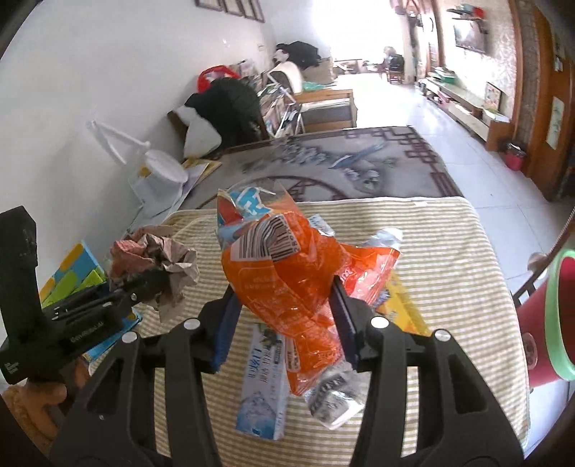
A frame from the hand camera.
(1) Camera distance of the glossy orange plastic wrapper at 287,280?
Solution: The camera is 10.2 cm from the glossy orange plastic wrapper at 287,280.
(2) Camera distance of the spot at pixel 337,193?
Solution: The camera is 45.0 cm from the spot at pixel 337,193.
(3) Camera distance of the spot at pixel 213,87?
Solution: The camera is 78.7 cm from the spot at pixel 213,87.
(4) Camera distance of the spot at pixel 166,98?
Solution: The camera is 71.7 cm from the spot at pixel 166,98.
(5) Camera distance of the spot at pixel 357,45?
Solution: The camera is 366.2 cm from the spot at pixel 357,45.
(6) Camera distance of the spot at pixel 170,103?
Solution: The camera is 74.6 cm from the spot at pixel 170,103.
